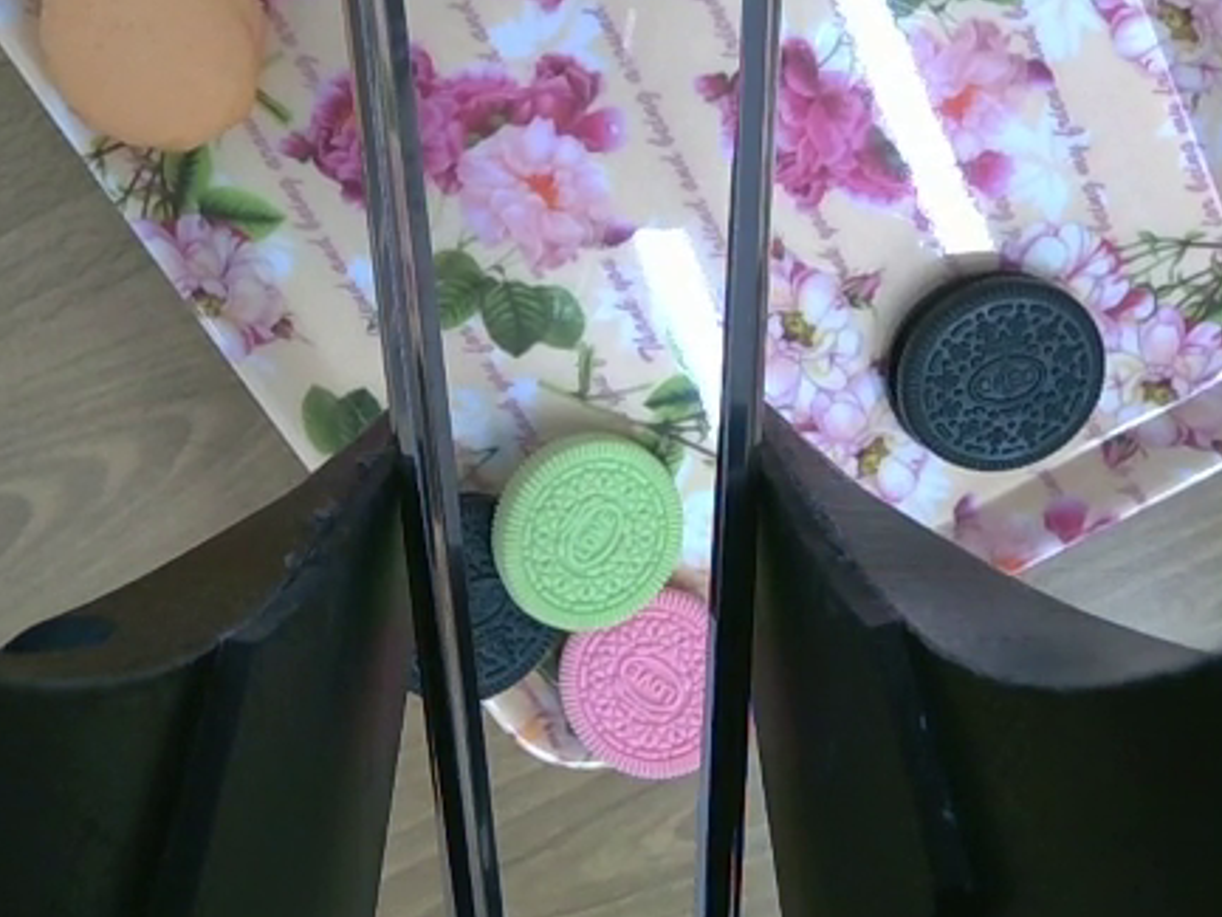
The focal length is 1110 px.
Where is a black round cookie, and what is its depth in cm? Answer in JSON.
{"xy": [997, 356], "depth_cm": 23.9}
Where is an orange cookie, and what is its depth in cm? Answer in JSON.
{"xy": [150, 35], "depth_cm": 20.8}
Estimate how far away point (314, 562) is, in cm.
9.2
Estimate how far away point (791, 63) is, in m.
0.229
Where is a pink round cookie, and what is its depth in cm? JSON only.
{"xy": [633, 675], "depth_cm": 25.9}
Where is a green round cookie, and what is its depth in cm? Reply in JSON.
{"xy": [591, 512], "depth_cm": 24.4}
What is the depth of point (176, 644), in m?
0.073
